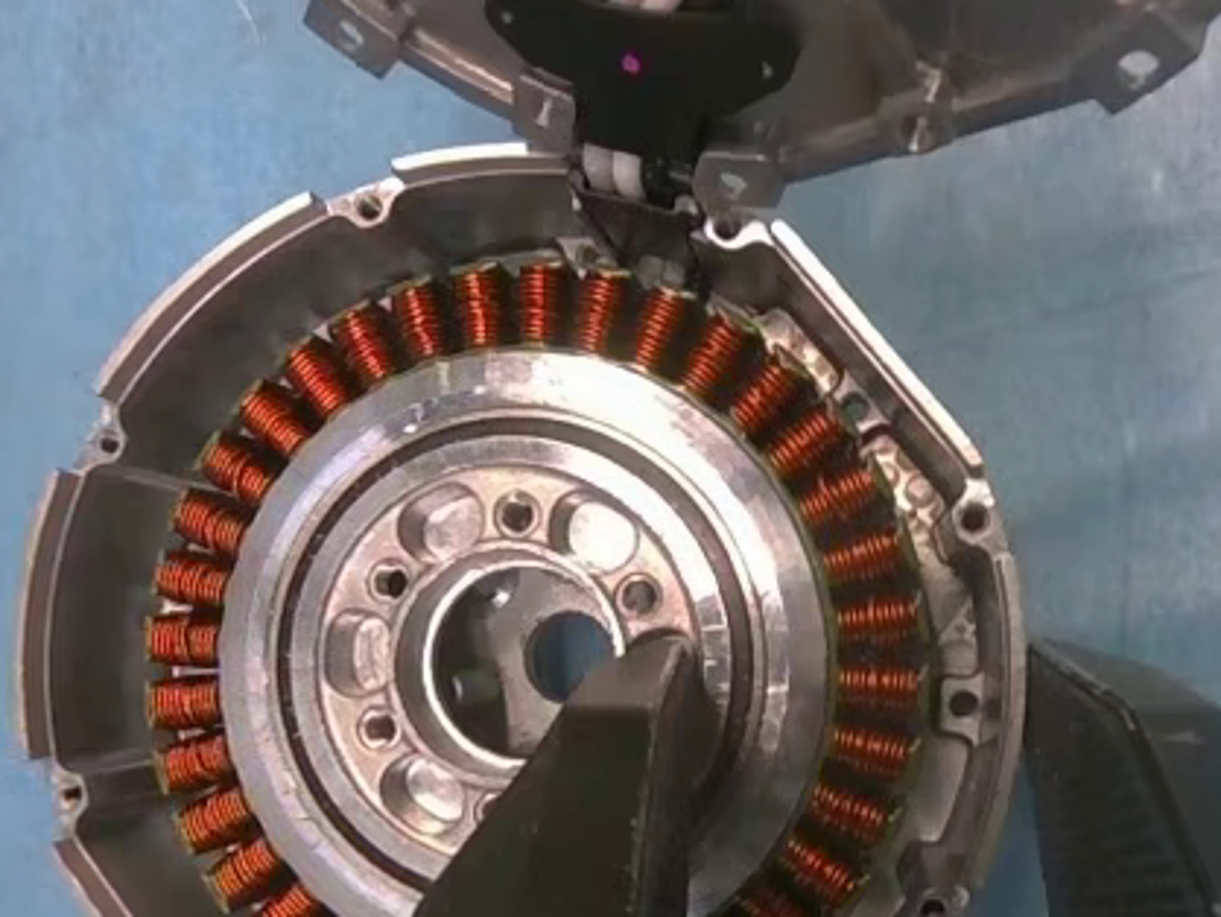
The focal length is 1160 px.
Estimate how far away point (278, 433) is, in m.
0.120
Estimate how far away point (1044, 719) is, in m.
0.108
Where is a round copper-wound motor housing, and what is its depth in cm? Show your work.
Position in the image: (410, 433)
Endpoints: (21, 636), (1019, 659)
Size in pixels = √((1019 − 21)² + (659 − 636)²) = 998 px
True size ≈ 9.8 cm
Depth = focal length × true size / size in pixels = 1160 × 9.8 / 998 = 11.4 cm
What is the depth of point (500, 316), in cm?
11.7
